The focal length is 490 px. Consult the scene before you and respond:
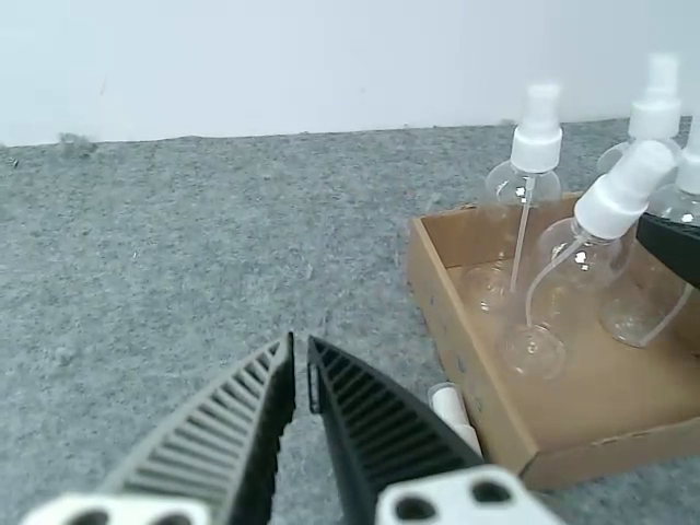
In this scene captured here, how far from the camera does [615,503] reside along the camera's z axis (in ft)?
0.784

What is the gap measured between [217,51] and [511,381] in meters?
0.354

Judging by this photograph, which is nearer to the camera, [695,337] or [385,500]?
[385,500]

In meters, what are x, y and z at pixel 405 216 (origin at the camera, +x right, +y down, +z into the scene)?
(0.045, -0.039, 0.394)

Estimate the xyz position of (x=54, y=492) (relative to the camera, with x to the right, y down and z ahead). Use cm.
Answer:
(-14.5, 11.2, 24.3)

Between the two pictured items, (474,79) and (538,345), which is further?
(474,79)

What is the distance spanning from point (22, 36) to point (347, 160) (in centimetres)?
28.5

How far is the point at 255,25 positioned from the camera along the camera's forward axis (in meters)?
0.416

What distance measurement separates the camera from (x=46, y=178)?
429 mm

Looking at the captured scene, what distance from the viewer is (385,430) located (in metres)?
0.095

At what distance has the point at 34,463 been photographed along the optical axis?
0.253m

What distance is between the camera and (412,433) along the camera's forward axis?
0.304ft

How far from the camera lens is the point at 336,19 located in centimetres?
41.8

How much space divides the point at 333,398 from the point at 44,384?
253 millimetres

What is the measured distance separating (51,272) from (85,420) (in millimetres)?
131

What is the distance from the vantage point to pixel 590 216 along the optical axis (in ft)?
0.682

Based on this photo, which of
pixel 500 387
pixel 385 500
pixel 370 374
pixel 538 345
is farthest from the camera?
pixel 538 345
